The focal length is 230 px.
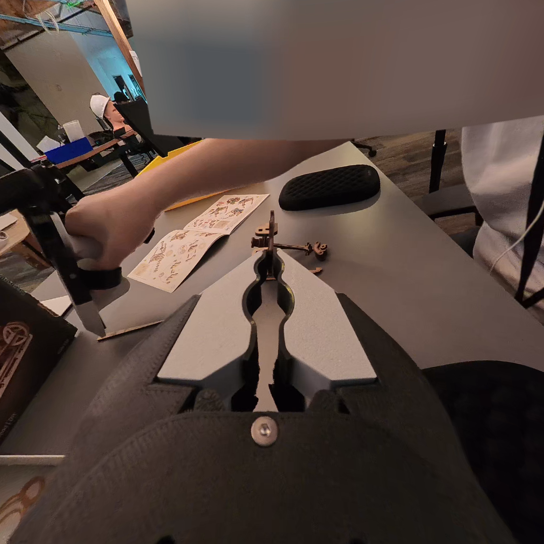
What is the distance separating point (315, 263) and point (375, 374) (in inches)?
9.74

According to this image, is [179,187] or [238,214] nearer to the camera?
[179,187]

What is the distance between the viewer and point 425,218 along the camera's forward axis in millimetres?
310

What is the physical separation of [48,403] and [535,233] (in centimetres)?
54.3

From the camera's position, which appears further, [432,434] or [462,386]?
[462,386]

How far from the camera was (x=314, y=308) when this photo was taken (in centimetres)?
8.8

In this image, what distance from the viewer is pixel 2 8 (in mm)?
4105

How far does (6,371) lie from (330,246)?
41.0 centimetres

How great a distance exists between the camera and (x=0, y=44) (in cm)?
473.8

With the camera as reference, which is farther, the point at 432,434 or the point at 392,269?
the point at 392,269

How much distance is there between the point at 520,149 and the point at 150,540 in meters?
0.36

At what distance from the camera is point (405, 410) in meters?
0.06

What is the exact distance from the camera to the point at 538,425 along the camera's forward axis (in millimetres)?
130

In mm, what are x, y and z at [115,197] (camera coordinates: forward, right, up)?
(257, -177, 84)

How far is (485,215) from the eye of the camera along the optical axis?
0.28 m

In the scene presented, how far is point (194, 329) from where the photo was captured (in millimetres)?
80

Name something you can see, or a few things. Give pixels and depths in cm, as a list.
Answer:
- open illustrated instruction booklet [200, 235]: 43.1 cm
- grey table [397, 294]: 23.8 cm

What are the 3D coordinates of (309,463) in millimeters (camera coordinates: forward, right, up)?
(45, 7, -38)
